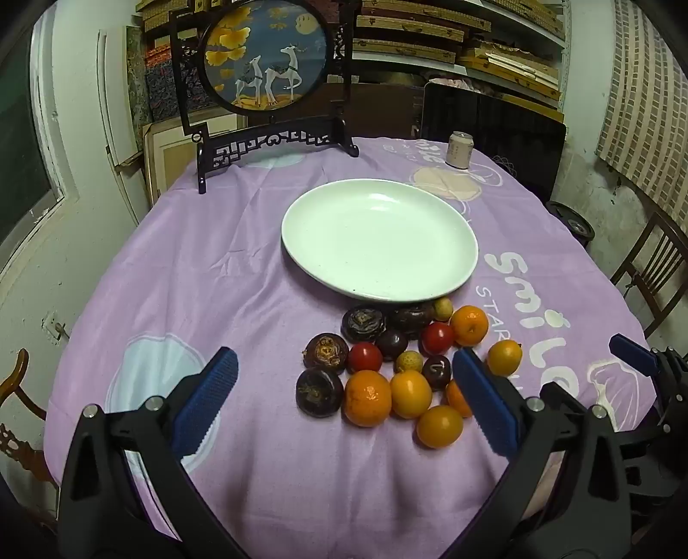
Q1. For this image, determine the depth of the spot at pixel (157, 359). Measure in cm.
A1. 20.7 cm

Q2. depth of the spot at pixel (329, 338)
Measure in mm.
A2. 228 mm

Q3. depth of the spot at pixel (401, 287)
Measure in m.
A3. 0.292 m

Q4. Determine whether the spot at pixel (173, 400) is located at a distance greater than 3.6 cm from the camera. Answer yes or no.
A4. yes

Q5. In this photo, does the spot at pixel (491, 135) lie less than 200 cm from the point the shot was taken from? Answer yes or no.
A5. yes

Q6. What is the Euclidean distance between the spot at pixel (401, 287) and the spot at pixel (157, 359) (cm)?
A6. 27.5 cm

